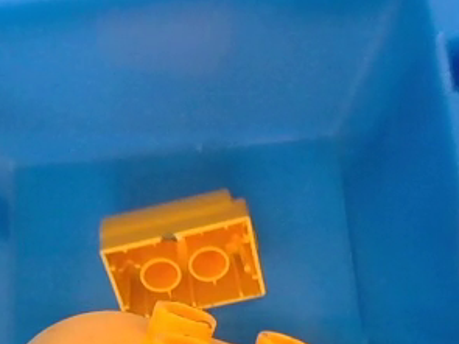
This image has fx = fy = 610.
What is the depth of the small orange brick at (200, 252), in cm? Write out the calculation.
Real span ≈ 4.8 cm
Edges: (107, 273), (255, 240)
Span in pixels = √((255 - 107)² + (273 - 240)²) = 152 px
Depth = focal length × real span / span in pixels = 610 × 4.8 / 152 = 19.3 cm
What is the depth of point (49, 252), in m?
0.227
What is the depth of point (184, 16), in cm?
14.0
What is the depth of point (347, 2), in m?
0.137
